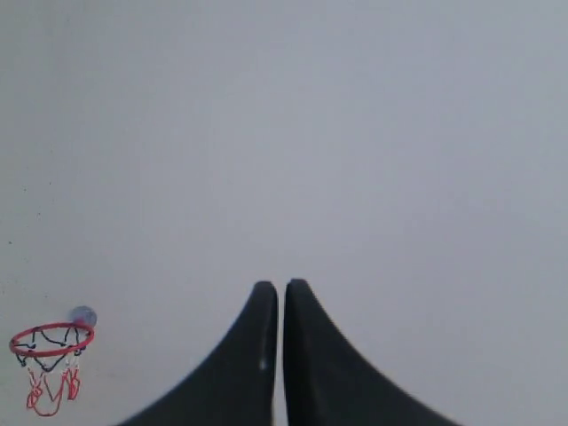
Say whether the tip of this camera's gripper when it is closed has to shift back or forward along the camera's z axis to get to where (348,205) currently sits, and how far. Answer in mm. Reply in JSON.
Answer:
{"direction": "forward", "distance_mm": 561}

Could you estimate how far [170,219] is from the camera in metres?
0.68

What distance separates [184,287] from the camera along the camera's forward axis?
679 millimetres

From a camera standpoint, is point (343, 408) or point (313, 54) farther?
point (313, 54)

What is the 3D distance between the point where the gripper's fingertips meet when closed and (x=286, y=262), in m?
0.56

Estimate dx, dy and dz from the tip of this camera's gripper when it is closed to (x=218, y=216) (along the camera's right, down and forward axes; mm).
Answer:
(-100, 2, 563)

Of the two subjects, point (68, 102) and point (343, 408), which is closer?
point (343, 408)

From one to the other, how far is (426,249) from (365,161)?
167 mm

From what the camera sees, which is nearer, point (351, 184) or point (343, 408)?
point (343, 408)

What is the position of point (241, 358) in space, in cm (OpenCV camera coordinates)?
(-0.7, 2.9, 7.8)

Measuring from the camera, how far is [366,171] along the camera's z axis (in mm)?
682

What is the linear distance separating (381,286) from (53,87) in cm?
59.5

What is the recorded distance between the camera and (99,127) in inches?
26.94

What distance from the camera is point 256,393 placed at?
67 millimetres

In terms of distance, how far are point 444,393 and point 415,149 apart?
37.4cm

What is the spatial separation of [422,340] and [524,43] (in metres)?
0.48

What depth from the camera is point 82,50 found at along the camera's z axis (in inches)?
27.12

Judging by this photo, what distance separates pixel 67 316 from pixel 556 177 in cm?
77.9

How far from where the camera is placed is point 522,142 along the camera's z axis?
68.0 cm

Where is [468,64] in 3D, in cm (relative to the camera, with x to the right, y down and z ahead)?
(28.6, -20.2, 68.1)

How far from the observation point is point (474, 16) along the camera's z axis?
0.68 meters

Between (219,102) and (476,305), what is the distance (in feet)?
1.66

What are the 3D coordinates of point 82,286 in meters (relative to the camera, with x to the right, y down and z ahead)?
(-0.309, 0.140, 0.678)

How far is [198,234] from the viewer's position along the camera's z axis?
0.68 meters

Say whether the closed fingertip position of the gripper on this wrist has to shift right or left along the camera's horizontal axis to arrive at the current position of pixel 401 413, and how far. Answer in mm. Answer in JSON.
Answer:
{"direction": "right", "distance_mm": 17}
